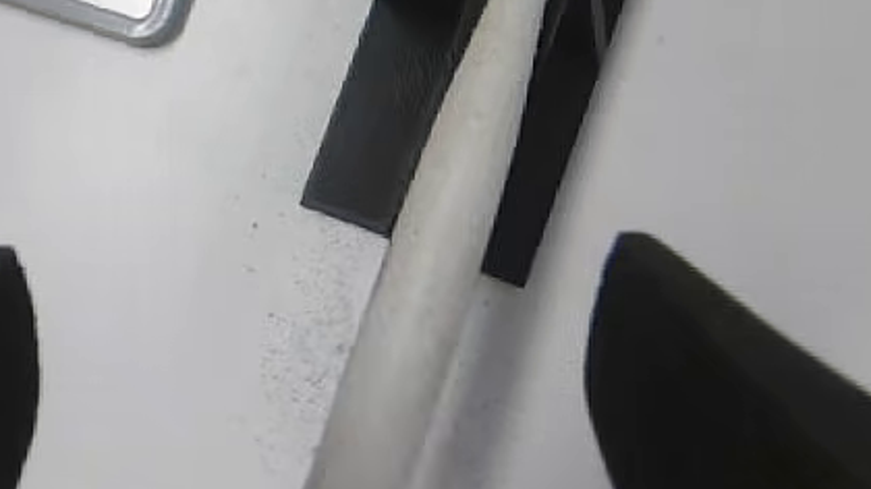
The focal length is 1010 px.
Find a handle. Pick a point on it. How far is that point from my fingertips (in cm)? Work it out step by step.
Where the fingertips would meet: pixel (320, 322), depth ≈ 12.1 cm
Handle: pixel (411, 332), depth ≈ 19.4 cm
Forward = object depth − fingertip depth = 19.4 − 12.1 = 7.3 cm
Right of the fingertips ≈ 1.7 cm
Down from the fingertips ≈ 1.7 cm
Total distance = √(forward² + right² + down²) = √(7.3² + 1.7² + 1.7²) = 7.7 cm
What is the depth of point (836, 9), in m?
0.344
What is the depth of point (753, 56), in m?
0.344
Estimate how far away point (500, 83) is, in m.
0.208
